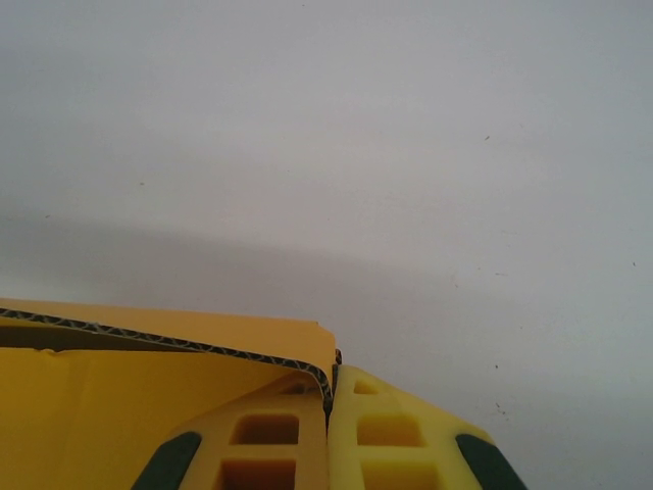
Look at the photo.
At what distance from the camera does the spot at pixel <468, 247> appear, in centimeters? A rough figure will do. 25 centimeters
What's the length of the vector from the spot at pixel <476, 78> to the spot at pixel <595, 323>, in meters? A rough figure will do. 0.22 meters
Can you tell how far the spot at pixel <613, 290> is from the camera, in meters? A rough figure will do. 0.24 meters
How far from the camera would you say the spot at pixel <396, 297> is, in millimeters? 229 millimeters
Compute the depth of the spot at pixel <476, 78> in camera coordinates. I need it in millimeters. 340 millimeters
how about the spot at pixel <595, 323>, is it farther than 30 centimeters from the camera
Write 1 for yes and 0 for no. 0
